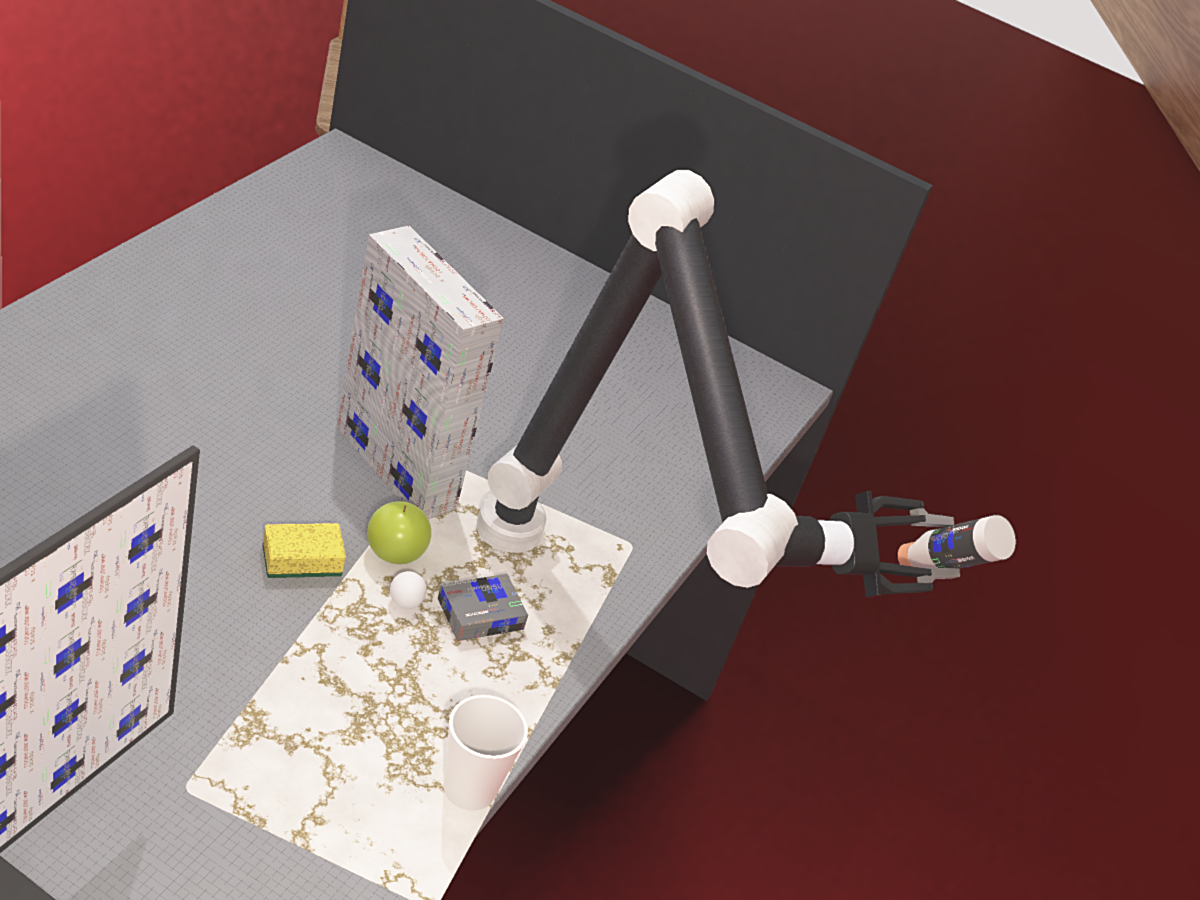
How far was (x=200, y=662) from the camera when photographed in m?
1.721

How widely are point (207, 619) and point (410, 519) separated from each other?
261 millimetres

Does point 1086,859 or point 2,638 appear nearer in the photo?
point 2,638

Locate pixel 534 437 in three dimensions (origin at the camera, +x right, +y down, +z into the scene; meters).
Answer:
(-0.077, -0.015, 1.859)

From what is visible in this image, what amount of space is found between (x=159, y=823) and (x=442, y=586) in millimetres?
441

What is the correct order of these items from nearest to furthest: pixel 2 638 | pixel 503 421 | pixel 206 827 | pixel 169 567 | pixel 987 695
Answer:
pixel 2 638 < pixel 169 567 < pixel 206 827 < pixel 503 421 < pixel 987 695

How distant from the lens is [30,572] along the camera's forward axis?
1.193 m

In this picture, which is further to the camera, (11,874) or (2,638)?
(11,874)

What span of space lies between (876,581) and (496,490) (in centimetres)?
53.7

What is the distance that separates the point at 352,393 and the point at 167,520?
686 mm

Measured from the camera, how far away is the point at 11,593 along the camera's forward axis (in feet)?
3.891

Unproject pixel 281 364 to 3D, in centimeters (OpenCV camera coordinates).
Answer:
(-43.2, -11.6, 213.2)

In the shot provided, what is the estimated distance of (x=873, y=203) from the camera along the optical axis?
2.209 m

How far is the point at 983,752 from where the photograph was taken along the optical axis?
9.574 feet

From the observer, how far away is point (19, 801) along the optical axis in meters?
1.363

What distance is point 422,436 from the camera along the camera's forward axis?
190.2 centimetres

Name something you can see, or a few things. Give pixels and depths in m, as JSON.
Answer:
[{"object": "sponge", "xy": [303, 550], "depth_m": 1.835}, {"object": "box", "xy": [416, 370], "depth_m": 1.871}]

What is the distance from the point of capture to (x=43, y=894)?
1.463 m
